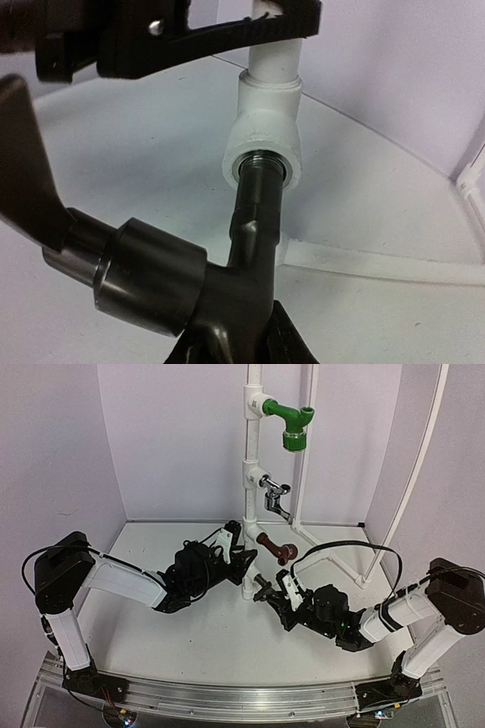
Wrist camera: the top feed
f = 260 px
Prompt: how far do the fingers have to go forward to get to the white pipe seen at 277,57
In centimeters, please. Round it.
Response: 6 centimeters

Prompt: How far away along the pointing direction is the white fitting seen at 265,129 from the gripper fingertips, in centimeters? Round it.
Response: 6 centimeters

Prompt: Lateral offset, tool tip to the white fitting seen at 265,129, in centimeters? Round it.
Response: 1 centimeter to the right

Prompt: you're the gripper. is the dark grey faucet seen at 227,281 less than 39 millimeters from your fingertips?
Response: yep

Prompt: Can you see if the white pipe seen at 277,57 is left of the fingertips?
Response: nope

